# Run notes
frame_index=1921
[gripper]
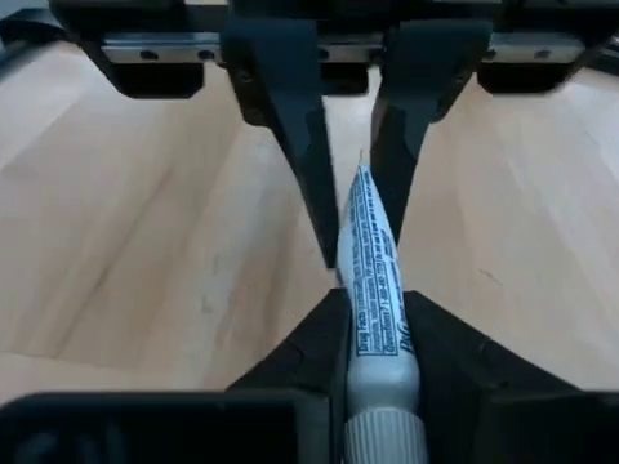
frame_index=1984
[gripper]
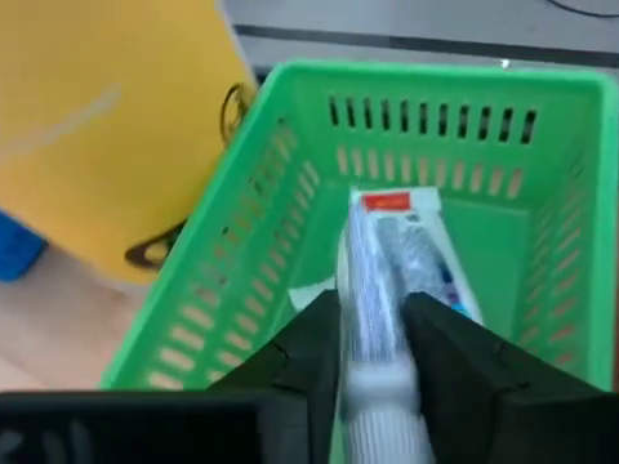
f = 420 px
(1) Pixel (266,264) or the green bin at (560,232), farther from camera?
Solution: pixel (266,264)
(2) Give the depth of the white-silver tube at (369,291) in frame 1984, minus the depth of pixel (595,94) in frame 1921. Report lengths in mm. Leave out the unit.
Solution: -304
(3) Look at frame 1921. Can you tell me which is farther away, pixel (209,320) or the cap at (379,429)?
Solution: pixel (209,320)
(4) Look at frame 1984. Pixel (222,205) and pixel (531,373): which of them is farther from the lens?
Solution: pixel (222,205)
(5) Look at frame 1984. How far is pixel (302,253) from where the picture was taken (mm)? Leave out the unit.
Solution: 175
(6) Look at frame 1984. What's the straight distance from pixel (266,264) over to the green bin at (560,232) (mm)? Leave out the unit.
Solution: 99
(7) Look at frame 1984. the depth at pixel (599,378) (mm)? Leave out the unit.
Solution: 83
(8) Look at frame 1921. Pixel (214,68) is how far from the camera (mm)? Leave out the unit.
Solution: 292
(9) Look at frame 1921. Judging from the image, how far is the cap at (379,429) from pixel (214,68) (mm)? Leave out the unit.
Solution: 274
